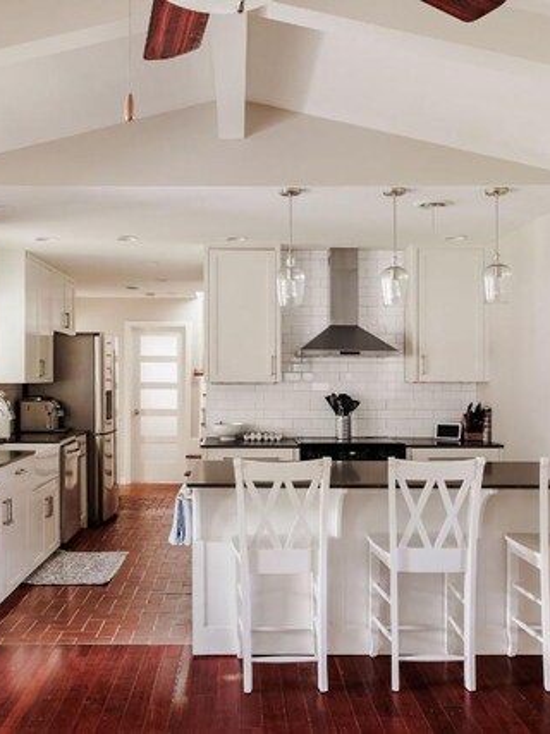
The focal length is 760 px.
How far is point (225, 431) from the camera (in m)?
6.14
